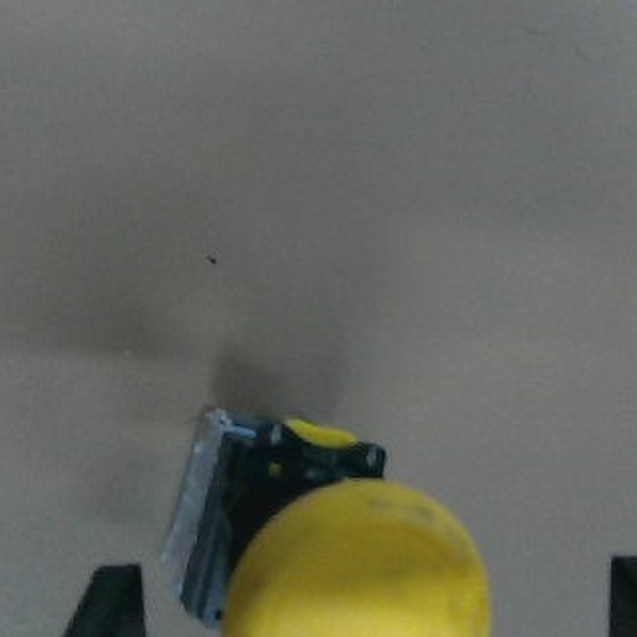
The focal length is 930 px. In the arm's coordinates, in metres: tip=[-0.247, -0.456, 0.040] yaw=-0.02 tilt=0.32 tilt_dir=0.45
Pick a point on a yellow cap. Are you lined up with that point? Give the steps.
Yellow cap: at (355, 624)
Going straight down, the gripper lands at: (372, 598)
Offset right in the image ≈ -0.015 m
Offset up in the image ≈ 0.009 m, after correcting for the viewing angle (in raw pixels, the point is below the landing spot)
Image right, in the arm's axes = (cos(yaw), sin(yaw)) = (cos(-0.02), sin(-0.02)) = (1.000, -0.020)
Image up, in the arm's axes = (-sin(yaw), cos(yaw)) = (0.020, 1.000)
Move = offset right × image right + offset up × image up = -0.015 × (1.000, -0.020) + 0.009 × (0.020, 1.000) = (-0.015, 0.009) m
Target = tip + move = (-0.247, -0.456) + (-0.015, 0.009) = (-0.262, -0.447) m
Length of the move = √((-0.015)² + 0.009²) = 0.017 m
Lined up (within 0.02 m)? 0.017 < 0.02, so yes
